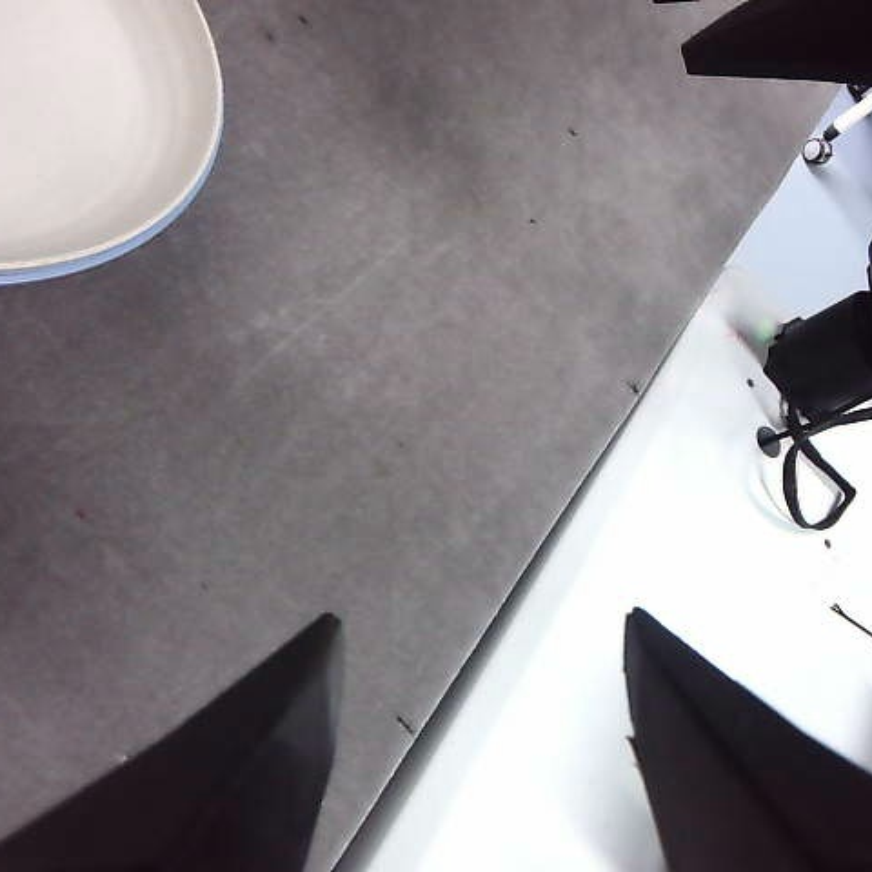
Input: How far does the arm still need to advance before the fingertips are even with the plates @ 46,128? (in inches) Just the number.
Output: 8.5
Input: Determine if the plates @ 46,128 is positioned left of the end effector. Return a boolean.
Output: True
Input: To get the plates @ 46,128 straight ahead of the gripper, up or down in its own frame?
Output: up
